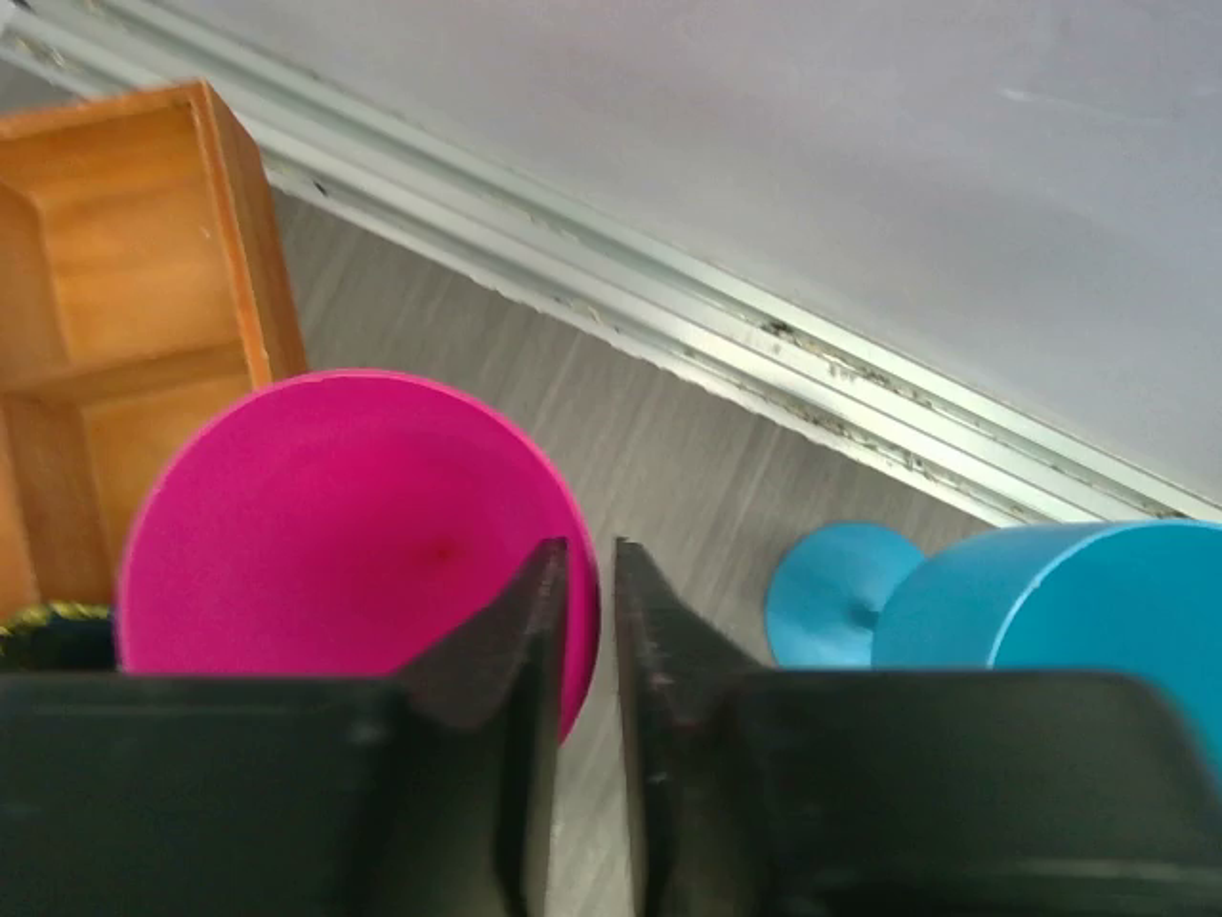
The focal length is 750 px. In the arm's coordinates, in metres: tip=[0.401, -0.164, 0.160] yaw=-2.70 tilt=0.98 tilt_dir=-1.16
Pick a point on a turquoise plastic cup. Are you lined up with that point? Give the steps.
Turquoise plastic cup: pixel (1117, 597)
Where the gripper would land if lowered vertically: (579, 550)
Error right in the picture ≈ 0.132 m
Error up in the picture ≈ -0.011 m
Picture right, in the arm's axes = (cos(yaw), sin(yaw)) = (cos(-2.70), sin(-2.70)) = (-0.904, -0.427)
Picture up, in the arm's axes = (-sin(yaw), cos(yaw)) = (0.427, -0.904)
Move = error right × picture right + error up × picture up = 0.132 × (-0.904, -0.427) + (-0.011) × (0.427, -0.904) = (-0.124, -0.046) m
Goal = tip + move = (0.401, -0.164) + (-0.124, -0.046) = (0.277, -0.210) m
Length of the move = √((-0.124)² + (-0.046)²) = 0.132 m
Lined up (within 0.02 m)? 0.132 ≥ 0.02, so no
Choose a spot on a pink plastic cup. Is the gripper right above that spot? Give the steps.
Pink plastic cup: pixel (350, 511)
Where the gripper would land if lowered vertically: (579, 550)
Error right in the picture ≈ -0.053 m
Error up in the picture ≈ 0.010 m
Picture right, in the arm's axes = (cos(yaw), sin(yaw)) = (cos(-2.70), sin(-2.70)) = (-0.904, -0.427)
Picture up, in the arm's axes = (-sin(yaw), cos(yaw)) = (0.427, -0.904)
Move = error right × picture right + error up × picture up = -0.053 × (-0.904, -0.427) + 0.010 × (0.427, -0.904) = (0.052, 0.014) m
Goal = tip + move = (0.401, -0.164) + (0.052, 0.014) = (0.453, -0.150) m
Length of the move = √(0.052² + 0.014²) = 0.054 m
Lined up (within 0.02 m)? 0.054 ≥ 0.02, so no
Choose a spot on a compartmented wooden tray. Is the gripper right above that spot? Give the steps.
Compartmented wooden tray: pixel (146, 300)
Where the gripper would land if lowered vertically: (579, 550)
Error right in the picture ≈ -0.167 m
Error up in the picture ≈ 0.096 m
Picture right, in the arm's axes = (cos(yaw), sin(yaw)) = (cos(-2.70), sin(-2.70)) = (-0.904, -0.427)
Picture up, in the arm's axes = (-sin(yaw), cos(yaw)) = (0.427, -0.904)
Move = error right × picture right + error up × picture up = -0.167 × (-0.904, -0.427) + 0.096 × (0.427, -0.904) = (0.192, -0.015) m
Goal = tip + move = (0.401, -0.164) + (0.192, -0.015) = (0.593, -0.179) m
Length of the move = √(0.192² + (-0.015)²) = 0.193 m
Lined up (within 0.02 m)? 0.193 ≥ 0.02, so no
